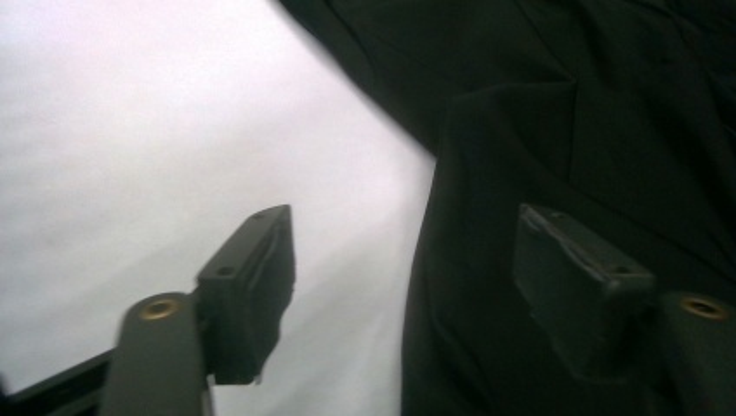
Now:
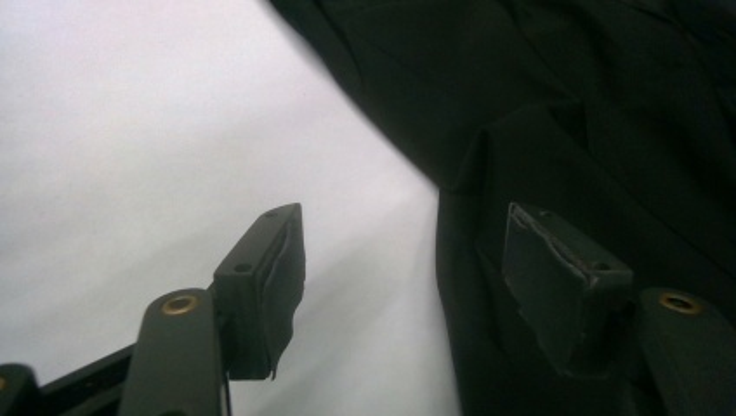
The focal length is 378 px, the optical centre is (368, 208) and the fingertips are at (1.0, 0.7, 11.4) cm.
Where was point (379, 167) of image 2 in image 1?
[384, 163]
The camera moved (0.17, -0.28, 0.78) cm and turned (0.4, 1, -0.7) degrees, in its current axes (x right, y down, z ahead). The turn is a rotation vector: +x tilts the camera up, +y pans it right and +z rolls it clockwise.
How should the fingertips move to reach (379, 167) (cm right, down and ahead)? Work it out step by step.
In image 1: (384, 163)
Lens distortion: small
Corrected for the turn = (384, 163) rotated by (-0.4, -1, 0.7) degrees = (378, 166)
Disparity in x = 378 - 379 = -1 px, too small to triangulate
Estimated depth ≈ 16.4 cm
Right of the camera = (x - centre x) * depth / focal length = (379 - 368) * 16.4 / 378 = 0.5 cm
Down from the camera = (y - centre y) * depth / focal length = (167 - 208) * 16.4 / 378 = -1.8 cm
Offset = (right, down, depth) - fingertips = (0.5, -1.8, 16.4) - (1.0, 0.7, 11.4) = (-0.5, -2.5, 5.0) cm
Between the fingers? no
